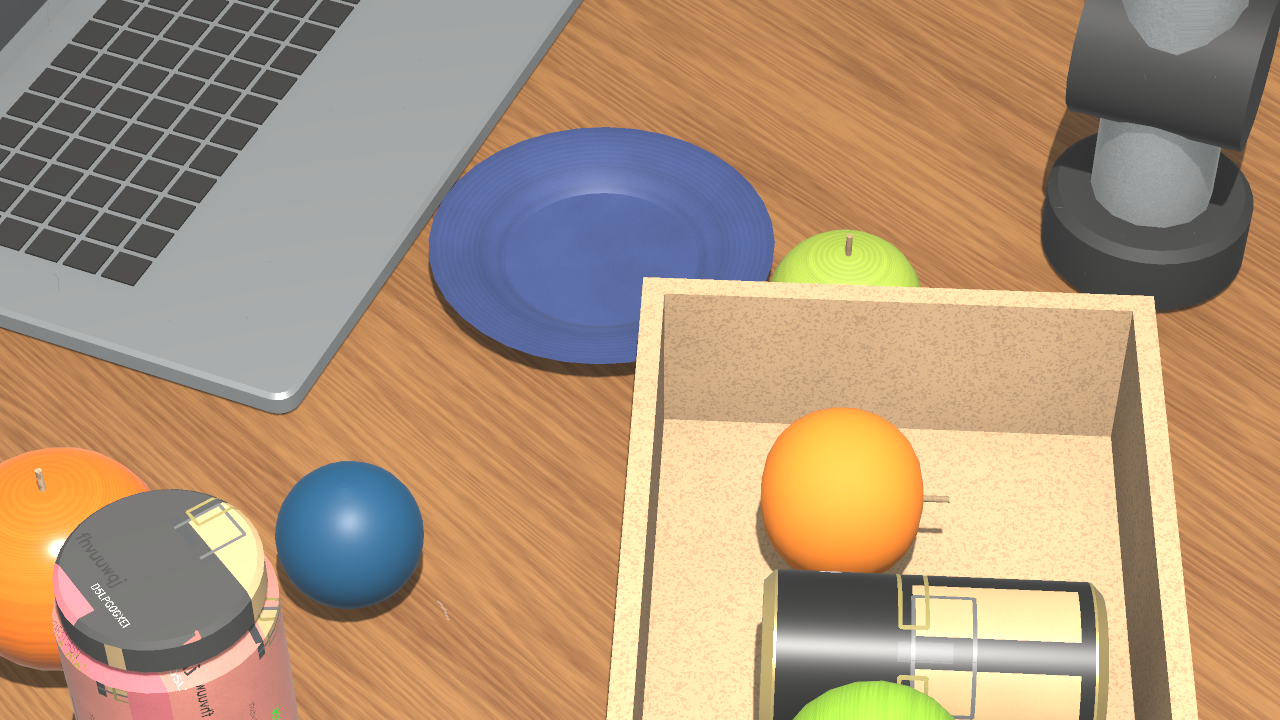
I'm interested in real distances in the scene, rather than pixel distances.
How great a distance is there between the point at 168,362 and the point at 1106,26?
40.8 centimetres

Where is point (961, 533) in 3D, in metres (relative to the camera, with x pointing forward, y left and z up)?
(1.077, -0.127, -0.068)

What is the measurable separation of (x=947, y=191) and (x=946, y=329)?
16.1 centimetres

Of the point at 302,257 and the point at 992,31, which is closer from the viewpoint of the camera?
the point at 302,257

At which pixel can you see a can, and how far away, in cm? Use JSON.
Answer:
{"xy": [937, 642], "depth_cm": 95.8}

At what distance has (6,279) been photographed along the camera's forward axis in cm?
116.8

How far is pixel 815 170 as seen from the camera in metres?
1.232

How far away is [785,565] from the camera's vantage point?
3.497ft

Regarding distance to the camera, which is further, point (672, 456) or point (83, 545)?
point (672, 456)

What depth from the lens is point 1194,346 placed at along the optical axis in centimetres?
115.3

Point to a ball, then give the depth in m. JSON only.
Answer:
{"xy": [349, 535], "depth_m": 1.016}

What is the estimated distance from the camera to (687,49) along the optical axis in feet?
4.242

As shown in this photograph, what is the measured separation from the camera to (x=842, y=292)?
3.509 feet

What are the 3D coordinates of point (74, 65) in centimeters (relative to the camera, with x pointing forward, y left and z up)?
(126.6, 26.2, 13.7)

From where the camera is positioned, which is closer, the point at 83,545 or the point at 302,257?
the point at 83,545

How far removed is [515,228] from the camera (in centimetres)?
120.0

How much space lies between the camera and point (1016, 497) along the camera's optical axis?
109.0cm

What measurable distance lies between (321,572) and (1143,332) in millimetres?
328

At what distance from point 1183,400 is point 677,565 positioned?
0.753 ft
